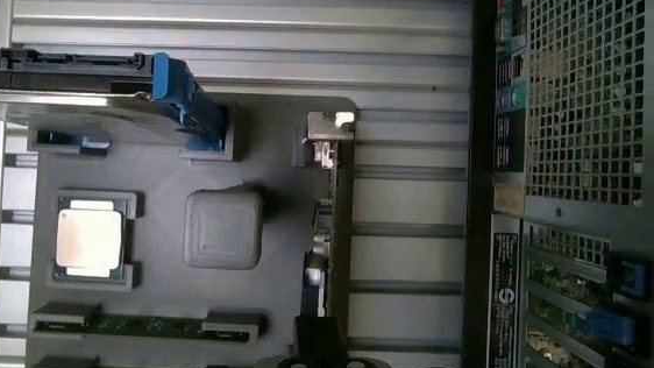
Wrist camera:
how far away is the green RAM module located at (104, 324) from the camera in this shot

296 millimeters

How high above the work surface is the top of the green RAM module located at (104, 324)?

28 millimeters

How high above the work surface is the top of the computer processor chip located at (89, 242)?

23 millimeters

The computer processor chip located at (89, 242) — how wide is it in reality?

43 millimeters

